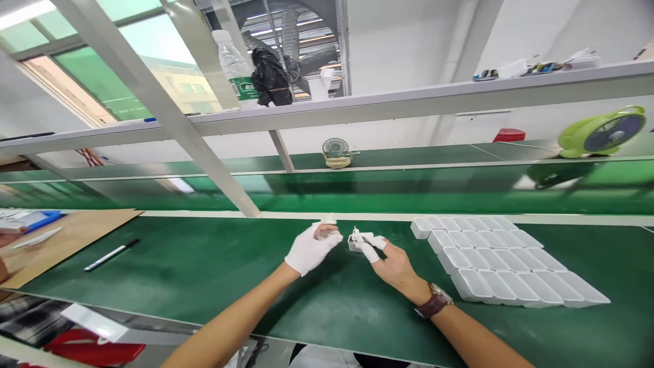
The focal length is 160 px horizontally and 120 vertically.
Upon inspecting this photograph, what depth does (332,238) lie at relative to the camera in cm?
31.5

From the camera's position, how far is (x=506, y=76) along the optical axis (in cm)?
32.1

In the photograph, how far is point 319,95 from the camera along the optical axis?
389 mm

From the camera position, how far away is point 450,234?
409 mm

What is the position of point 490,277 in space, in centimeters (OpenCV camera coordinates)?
(31.3, 23.7, 31.1)

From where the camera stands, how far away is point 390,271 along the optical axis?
29.3cm

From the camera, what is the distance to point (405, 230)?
49.8 cm

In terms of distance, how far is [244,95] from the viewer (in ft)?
1.27

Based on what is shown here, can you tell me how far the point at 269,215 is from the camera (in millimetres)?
612

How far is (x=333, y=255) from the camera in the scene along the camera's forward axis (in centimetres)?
43.4

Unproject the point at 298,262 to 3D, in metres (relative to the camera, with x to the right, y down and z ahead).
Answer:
(-0.059, 0.192, 0.301)
